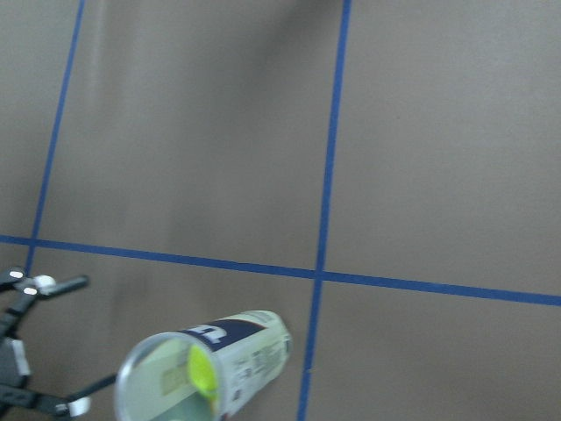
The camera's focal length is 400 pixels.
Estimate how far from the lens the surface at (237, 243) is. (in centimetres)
Approximately 48.6 centimetres.
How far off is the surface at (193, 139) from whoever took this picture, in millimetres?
About 522 millimetres from the camera.
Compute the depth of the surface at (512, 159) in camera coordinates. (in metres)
Approximately 0.428 metres.
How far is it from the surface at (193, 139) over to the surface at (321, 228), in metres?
Just about 0.203 metres.
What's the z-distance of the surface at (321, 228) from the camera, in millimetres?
Roughly 465 millimetres.
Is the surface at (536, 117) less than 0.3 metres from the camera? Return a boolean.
false
